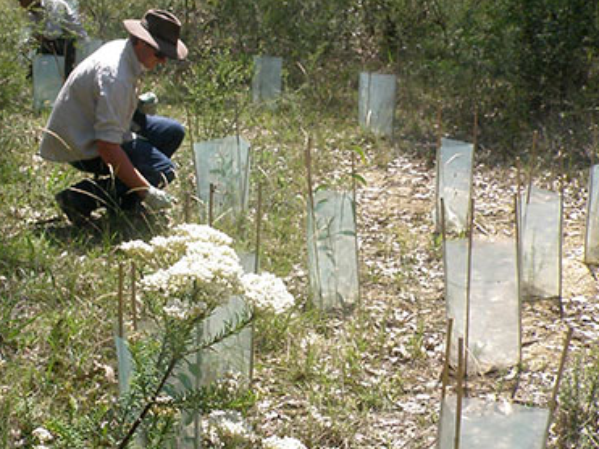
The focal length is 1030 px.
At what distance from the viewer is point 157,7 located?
1074 cm

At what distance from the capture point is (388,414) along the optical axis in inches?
146

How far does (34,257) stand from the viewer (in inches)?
175

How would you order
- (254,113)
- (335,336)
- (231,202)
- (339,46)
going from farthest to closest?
(339,46), (254,113), (231,202), (335,336)

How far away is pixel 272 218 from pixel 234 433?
3275mm

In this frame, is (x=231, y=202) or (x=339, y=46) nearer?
(x=231, y=202)

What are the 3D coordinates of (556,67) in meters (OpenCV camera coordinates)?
(2.05, -1.26, 8.20)

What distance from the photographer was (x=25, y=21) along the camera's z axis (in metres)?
6.49

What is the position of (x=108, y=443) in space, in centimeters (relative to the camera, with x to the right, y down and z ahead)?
(-41, 47, 223)

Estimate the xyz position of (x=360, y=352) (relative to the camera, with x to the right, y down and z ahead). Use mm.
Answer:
(243, 506, 4071)

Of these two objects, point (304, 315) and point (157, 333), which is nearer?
point (157, 333)

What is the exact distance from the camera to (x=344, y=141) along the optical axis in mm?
7192

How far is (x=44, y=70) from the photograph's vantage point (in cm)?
732

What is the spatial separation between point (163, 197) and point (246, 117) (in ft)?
7.93

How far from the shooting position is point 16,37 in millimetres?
6035

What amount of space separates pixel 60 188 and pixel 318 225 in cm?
164

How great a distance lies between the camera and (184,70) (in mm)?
9230

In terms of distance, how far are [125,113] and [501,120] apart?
3.85 m

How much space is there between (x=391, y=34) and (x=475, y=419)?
7330 mm

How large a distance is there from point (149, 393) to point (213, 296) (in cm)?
24

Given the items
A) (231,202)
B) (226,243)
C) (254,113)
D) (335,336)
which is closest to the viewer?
(226,243)

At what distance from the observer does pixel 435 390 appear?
3.89m

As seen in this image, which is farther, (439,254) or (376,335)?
(439,254)
